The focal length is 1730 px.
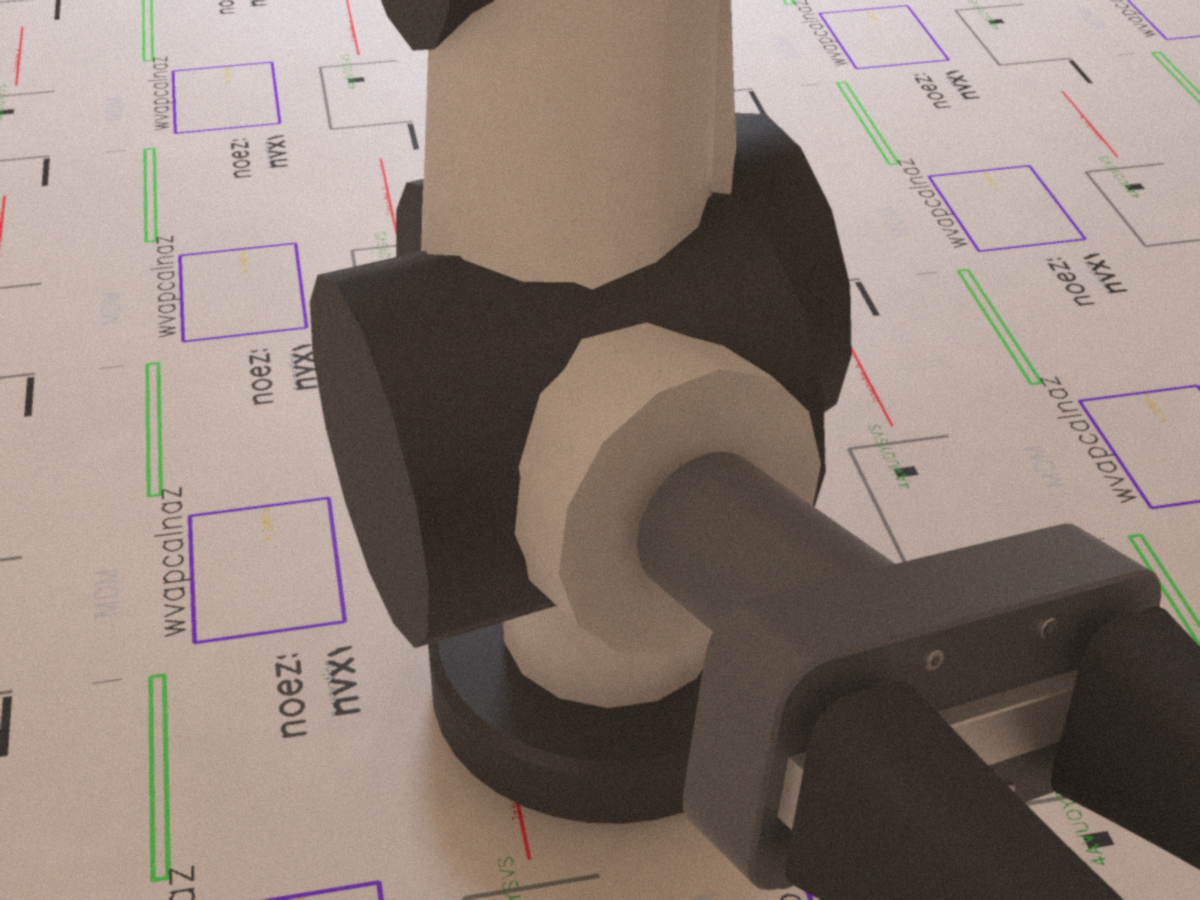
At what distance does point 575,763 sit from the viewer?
0.627m

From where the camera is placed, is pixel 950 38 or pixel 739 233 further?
pixel 950 38

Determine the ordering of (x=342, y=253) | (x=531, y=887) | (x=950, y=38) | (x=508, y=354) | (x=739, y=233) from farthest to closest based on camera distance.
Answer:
(x=950, y=38) > (x=342, y=253) > (x=531, y=887) > (x=739, y=233) > (x=508, y=354)

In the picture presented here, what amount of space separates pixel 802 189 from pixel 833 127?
518 millimetres

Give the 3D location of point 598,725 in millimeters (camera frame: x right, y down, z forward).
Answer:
(-1, 102, 639)

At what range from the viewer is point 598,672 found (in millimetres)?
635

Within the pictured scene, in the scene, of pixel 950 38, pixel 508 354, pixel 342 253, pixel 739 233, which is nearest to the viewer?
pixel 508 354

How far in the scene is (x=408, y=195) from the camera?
56.0 cm

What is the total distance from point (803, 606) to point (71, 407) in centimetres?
56.3

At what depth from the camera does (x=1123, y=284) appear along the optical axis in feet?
3.024

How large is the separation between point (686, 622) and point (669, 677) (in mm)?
175

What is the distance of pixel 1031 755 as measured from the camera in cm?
40.0

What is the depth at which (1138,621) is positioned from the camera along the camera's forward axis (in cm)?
38.4

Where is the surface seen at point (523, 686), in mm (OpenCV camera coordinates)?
(-29, 89, 654)

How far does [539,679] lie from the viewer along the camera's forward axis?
2.140 ft

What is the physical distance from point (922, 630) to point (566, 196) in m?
0.169

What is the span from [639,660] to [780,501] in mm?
218

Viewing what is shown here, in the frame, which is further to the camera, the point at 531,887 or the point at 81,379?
the point at 81,379

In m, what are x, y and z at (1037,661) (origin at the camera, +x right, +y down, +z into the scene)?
(0.097, 0.047, 0.385)

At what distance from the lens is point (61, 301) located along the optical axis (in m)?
0.904

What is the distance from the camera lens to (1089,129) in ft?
3.438

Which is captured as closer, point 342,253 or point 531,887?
point 531,887

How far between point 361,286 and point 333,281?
0.034 feet
